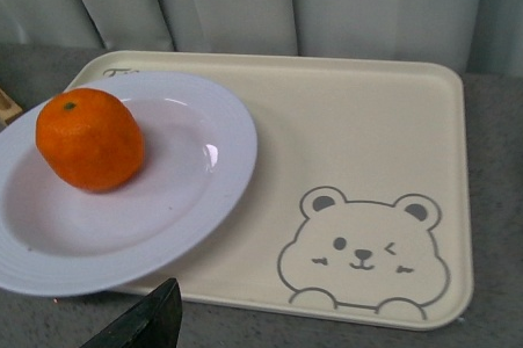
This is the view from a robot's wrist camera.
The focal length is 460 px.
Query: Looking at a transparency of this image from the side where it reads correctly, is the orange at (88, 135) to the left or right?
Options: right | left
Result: left
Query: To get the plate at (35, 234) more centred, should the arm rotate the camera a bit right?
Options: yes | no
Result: no
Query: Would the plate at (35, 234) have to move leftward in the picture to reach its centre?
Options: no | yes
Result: no
